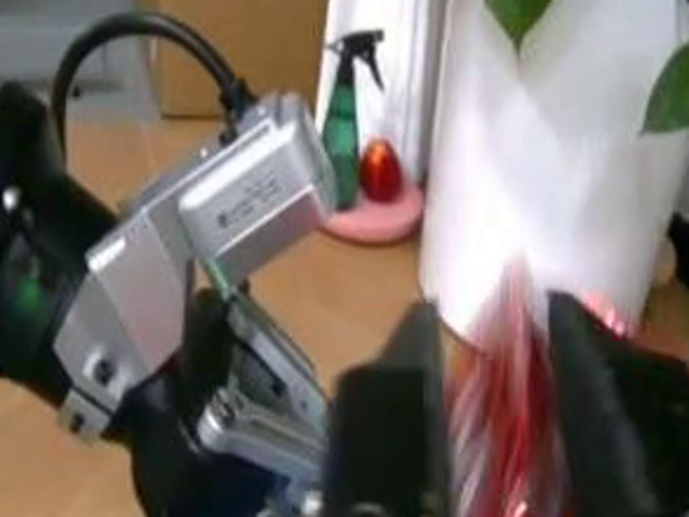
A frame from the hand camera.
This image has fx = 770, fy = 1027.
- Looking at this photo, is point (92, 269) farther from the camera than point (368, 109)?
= no
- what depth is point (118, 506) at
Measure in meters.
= 0.81
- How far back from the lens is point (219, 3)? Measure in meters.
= 1.46
